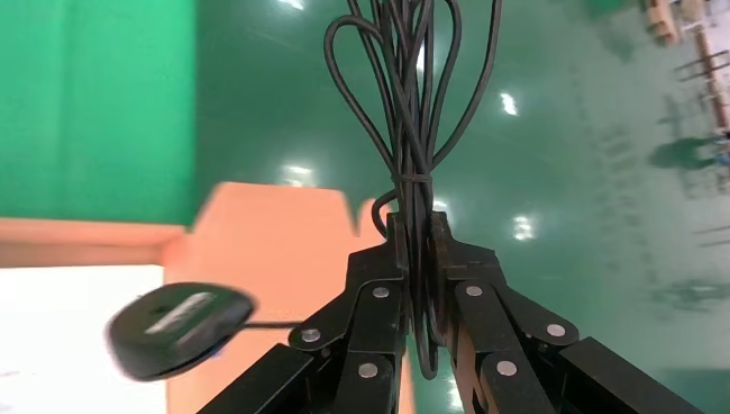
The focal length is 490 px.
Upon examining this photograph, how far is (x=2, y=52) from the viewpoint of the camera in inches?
15.72

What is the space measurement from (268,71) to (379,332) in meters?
0.525

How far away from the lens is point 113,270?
40.6 centimetres

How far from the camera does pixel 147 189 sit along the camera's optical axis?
45.0 cm

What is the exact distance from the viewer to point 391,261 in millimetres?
129

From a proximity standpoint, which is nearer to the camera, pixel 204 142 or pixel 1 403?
pixel 1 403

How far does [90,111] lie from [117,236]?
0.126 meters

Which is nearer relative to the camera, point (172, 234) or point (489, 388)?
point (489, 388)

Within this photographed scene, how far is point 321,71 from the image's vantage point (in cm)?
63.7

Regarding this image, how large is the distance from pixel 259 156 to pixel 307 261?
0.462ft

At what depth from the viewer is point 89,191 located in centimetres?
41.8

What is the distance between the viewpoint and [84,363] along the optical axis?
1.252 ft

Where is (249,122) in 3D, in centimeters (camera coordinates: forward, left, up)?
(54.1, 12.4, 9.2)

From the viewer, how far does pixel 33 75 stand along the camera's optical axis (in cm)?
41.0

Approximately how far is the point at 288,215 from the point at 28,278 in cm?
20.7

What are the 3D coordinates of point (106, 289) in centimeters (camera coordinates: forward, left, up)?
(40.1, 20.9, -6.7)

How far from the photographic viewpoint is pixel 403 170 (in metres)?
0.145

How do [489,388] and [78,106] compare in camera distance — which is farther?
[78,106]

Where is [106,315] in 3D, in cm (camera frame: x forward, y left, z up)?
(39.8, 20.7, -8.7)

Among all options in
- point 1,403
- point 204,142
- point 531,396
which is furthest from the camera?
point 204,142

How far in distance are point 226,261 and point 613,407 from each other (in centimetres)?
36.7

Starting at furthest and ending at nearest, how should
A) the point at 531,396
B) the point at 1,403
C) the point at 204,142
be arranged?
1. the point at 204,142
2. the point at 1,403
3. the point at 531,396

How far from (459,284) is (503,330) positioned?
0.019 meters
